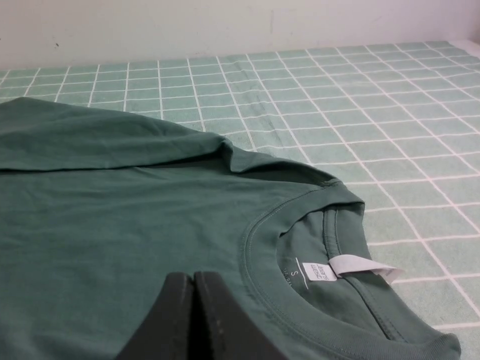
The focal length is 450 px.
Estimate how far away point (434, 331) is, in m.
0.282
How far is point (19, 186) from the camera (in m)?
0.446
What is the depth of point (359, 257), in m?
0.333
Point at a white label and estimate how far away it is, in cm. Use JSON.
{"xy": [319, 271], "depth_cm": 32.7}
